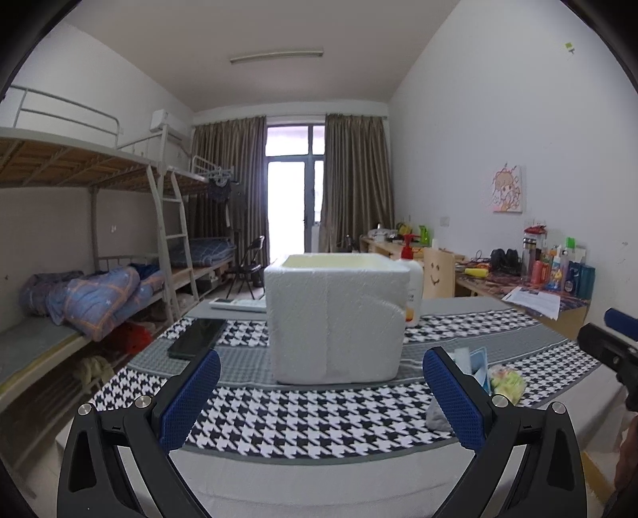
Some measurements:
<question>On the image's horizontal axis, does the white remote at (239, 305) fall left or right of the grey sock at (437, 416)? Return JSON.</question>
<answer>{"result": "left"}</answer>
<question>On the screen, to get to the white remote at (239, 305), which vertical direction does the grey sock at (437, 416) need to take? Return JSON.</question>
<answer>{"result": "up"}</answer>
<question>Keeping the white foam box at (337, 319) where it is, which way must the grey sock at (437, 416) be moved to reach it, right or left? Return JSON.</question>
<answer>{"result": "left"}</answer>
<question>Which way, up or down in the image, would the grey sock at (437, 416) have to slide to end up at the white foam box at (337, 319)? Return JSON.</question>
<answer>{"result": "up"}</answer>
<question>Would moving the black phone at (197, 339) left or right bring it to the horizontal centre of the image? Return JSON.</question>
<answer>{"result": "right"}</answer>
